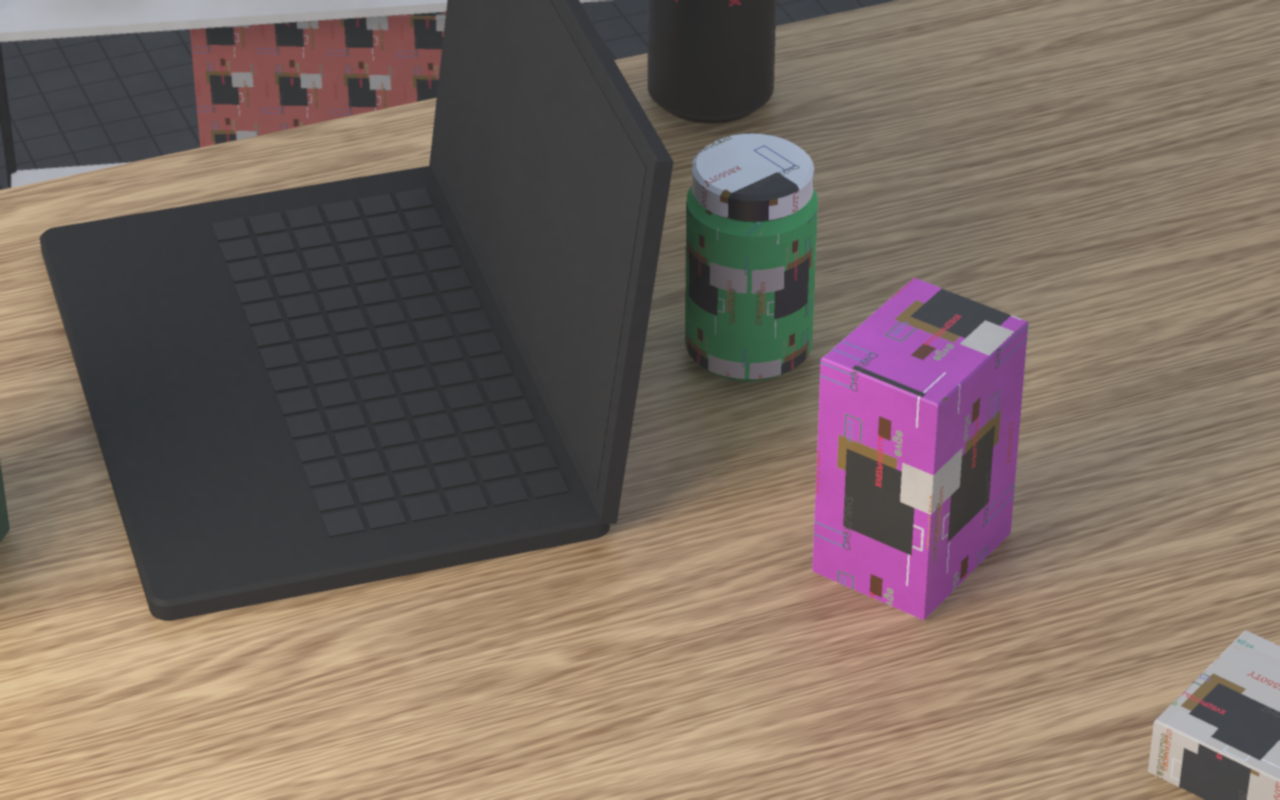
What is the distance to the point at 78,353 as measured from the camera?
1654 millimetres

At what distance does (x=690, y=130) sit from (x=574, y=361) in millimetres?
300

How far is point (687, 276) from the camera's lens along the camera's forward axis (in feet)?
5.387

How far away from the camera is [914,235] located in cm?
175.8

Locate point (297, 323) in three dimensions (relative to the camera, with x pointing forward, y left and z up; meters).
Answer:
(1.672, 0.166, 0.037)

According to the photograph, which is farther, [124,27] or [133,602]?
[124,27]

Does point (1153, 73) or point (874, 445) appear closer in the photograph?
point (874, 445)

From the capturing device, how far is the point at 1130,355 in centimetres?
167.4

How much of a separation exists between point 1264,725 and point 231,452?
1.608 ft

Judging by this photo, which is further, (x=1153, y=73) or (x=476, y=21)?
(x=1153, y=73)

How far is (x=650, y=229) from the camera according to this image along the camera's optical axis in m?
1.466

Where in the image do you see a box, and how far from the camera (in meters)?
(918, 446), 1.462 meters

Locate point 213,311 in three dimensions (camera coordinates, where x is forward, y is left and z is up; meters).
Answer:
(1.682, 0.208, 0.043)

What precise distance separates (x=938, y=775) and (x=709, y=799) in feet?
0.317

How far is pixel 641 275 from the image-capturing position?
1.479 m

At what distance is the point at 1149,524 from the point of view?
5.148 ft

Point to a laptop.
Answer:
(384, 337)

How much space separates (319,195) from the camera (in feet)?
5.790

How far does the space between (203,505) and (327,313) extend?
6.19 inches
